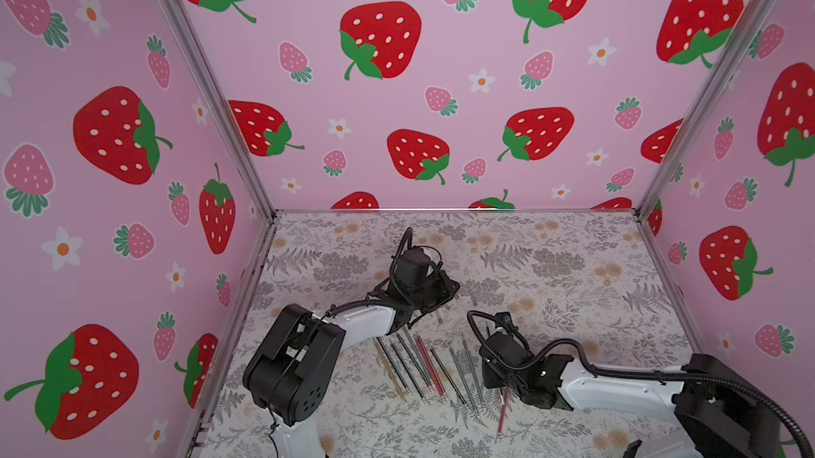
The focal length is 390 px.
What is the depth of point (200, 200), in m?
0.93
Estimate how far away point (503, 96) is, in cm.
99.7
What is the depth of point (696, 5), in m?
0.83
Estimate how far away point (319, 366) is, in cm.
49.2
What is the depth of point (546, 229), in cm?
119.5
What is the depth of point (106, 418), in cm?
65.4
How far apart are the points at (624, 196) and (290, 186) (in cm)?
104.4
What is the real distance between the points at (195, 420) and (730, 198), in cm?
132.4
